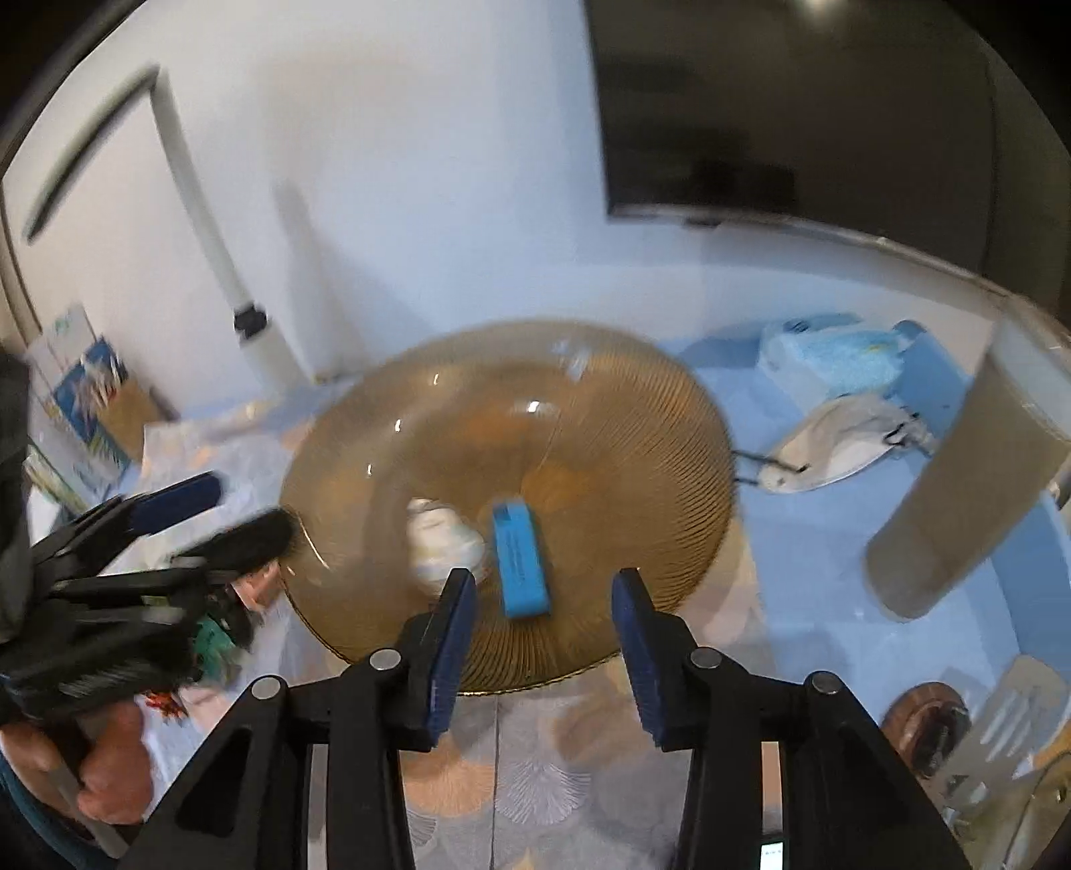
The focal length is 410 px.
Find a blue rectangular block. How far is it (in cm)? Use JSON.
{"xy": [521, 563], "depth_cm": 23.7}
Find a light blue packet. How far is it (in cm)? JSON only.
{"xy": [837, 362], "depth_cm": 28.7}
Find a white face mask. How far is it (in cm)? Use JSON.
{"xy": [831, 449], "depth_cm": 26.1}
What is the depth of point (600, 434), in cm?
30.1
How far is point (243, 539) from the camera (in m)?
0.114
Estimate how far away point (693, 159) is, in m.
0.191
